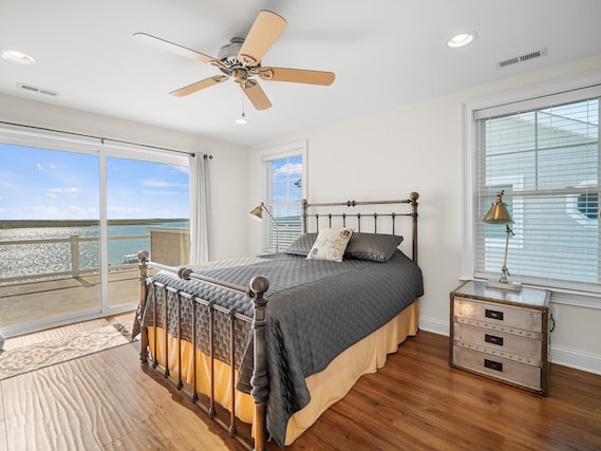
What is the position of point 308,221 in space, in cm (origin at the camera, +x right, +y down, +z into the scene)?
(12, -6, 414)

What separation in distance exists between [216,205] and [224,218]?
262 mm

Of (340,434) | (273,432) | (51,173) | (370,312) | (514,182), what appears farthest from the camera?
(51,173)

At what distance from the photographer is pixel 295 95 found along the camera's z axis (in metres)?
2.95

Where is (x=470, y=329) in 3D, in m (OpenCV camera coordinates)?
(1.33, 0.81, 2.26)

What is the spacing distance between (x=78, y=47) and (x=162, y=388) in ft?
8.35

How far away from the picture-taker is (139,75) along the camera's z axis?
8.11 ft

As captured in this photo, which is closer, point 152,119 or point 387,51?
point 387,51

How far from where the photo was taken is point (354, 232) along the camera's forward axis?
328cm

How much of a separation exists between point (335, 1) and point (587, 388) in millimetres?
3105

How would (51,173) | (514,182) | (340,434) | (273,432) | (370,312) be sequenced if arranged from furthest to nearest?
(51,173)
(514,182)
(370,312)
(340,434)
(273,432)

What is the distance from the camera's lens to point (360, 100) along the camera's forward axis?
3.10 metres

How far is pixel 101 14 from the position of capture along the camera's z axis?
172cm

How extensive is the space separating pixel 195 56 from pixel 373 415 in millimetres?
2480

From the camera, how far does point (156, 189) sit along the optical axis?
161 inches

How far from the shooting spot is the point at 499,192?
2.72 m

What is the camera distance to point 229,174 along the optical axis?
479 centimetres

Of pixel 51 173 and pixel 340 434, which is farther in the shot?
pixel 51 173

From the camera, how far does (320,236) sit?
10.4 ft

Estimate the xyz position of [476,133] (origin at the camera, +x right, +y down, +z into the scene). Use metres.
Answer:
(1.72, -0.90, 2.83)

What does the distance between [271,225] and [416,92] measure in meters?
2.87

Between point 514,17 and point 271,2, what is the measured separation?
4.93 ft
